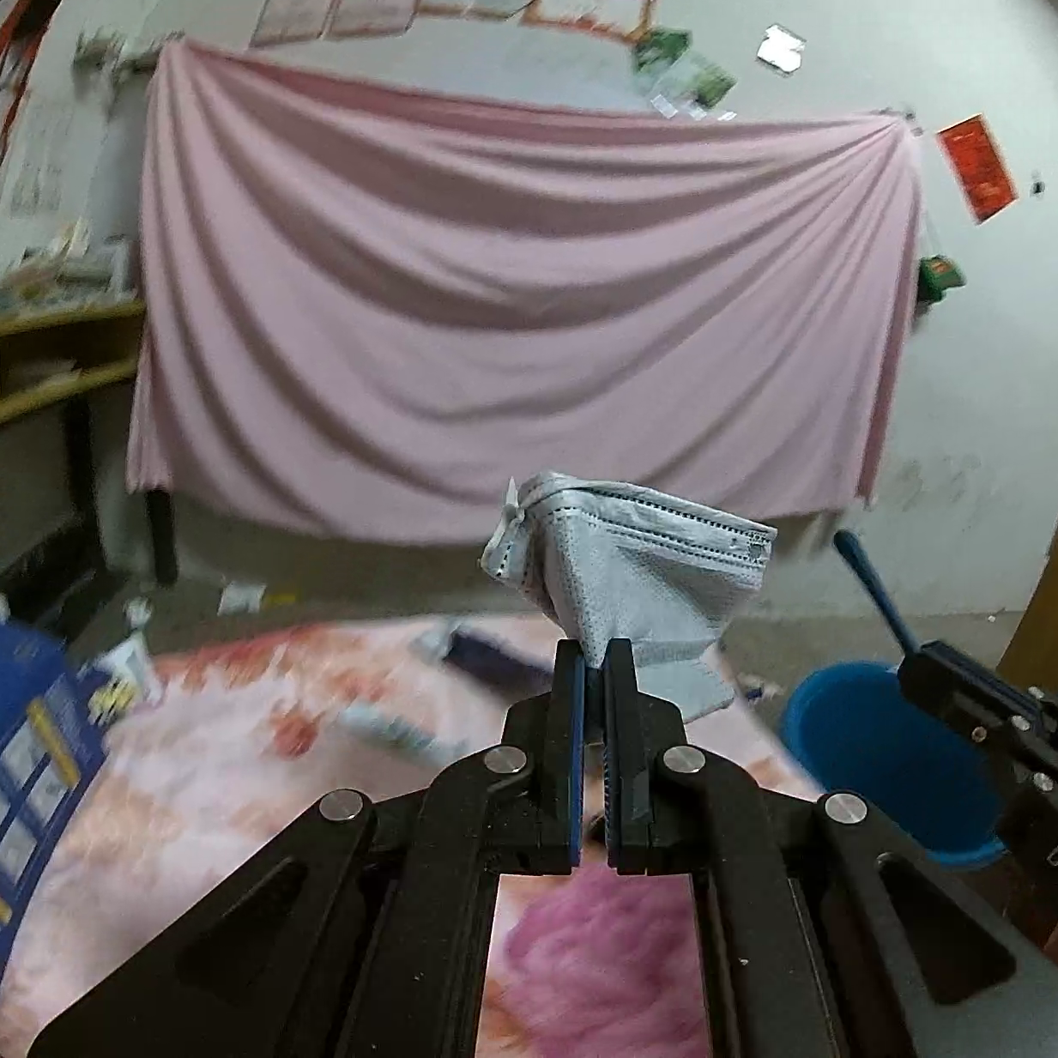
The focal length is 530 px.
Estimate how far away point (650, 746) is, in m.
0.084
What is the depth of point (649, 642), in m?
0.133
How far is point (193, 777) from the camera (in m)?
0.182
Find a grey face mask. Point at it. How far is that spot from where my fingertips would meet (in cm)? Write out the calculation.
Where the fingertips would meet: pixel (585, 659), depth ~ 13.1 cm
Grey face mask: pixel (648, 567), depth ~ 13.8 cm
Ahead = object depth - fingertip depth = 13.8 - 13.1 = 0.7 cm
Right of the fingertips ~ 1.6 cm
Down from the fingertips ~ -2.3 cm
Total distance = sqrt(ahead**2 + right**2 + down**2) = sqrt(0.7**2 + 1.6**2 + (-2.3)**2) = 2.9 cm
